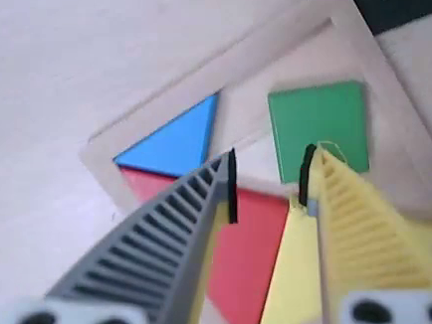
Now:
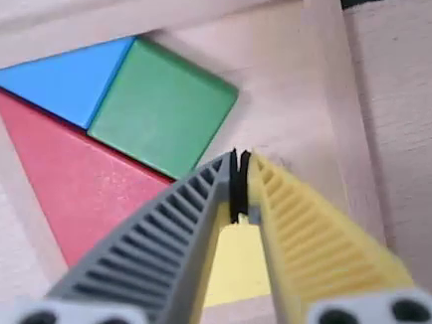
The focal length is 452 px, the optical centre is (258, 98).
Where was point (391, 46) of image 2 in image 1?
[364, 80]
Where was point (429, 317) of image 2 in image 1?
on the gripper
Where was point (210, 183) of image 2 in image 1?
on the gripper
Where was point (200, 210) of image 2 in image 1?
on the gripper
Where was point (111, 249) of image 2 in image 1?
on the gripper
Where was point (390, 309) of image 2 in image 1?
on the gripper
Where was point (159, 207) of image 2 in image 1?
on the gripper
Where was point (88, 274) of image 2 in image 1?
on the gripper
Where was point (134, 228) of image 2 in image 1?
on the gripper
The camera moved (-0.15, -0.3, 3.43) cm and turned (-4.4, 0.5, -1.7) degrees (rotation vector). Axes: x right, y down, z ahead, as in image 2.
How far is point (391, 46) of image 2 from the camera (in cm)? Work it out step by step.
In image 1: (364, 80)
Lens distortion: small
Corrected for the turn = (364, 80) rotated by (4.4, -0.5, 1.7) degrees = (361, 48)
Parallax in x = 361 − 391 = -30 px
Pixels from centre = 361 − 258 = 103 px
Depth = (focal length × move right − pixels from centre × move ahead) ÷ parallax = (452 × (-0.15) − 103 × 3.43) ÷ (-30) = (-67.8 − 353.29) ÷ (-30) = -421.09 ÷ (-30) = 14.0 cm
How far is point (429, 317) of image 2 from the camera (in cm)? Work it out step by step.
In image 1: it moves with the camera, so can't triangulate
Depth ≈ 7.3 cm
